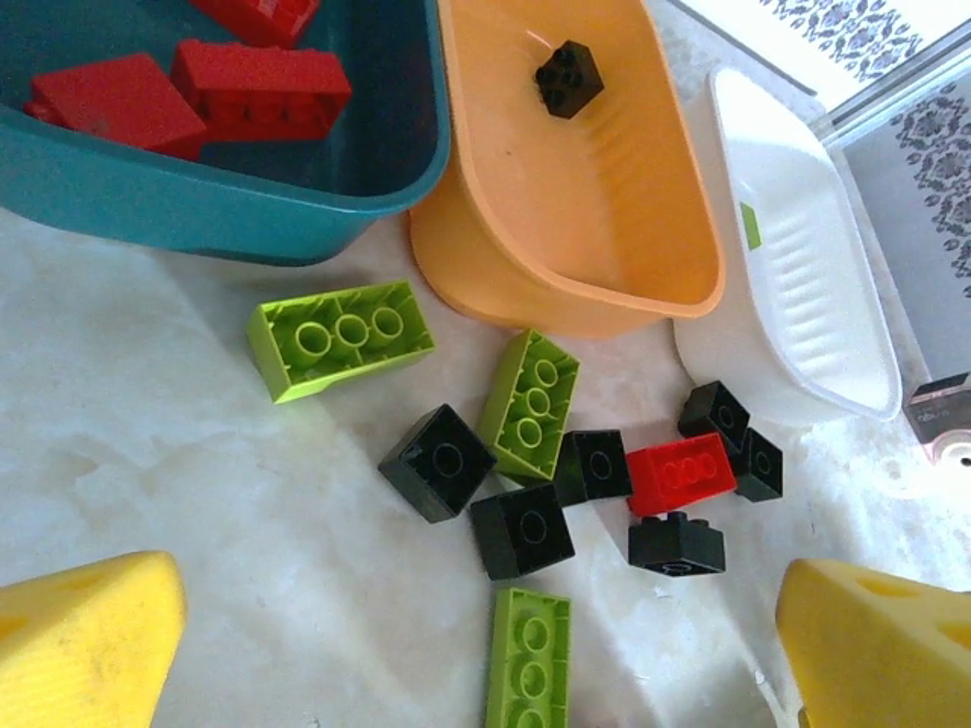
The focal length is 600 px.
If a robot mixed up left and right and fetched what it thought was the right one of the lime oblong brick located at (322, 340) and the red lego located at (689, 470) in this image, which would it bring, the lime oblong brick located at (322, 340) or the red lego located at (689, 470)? The lime oblong brick
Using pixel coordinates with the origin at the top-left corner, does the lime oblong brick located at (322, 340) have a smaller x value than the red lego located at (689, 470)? Yes
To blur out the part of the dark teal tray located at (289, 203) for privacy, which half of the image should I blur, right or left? Left
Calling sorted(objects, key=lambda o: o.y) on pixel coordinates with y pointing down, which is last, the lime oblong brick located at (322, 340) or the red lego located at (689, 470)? The red lego
